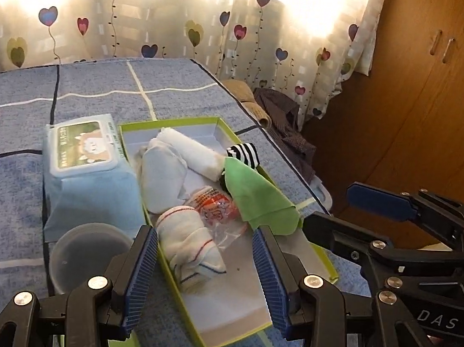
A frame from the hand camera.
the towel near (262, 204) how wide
~1.9 inches

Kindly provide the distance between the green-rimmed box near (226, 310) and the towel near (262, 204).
~4.6 inches

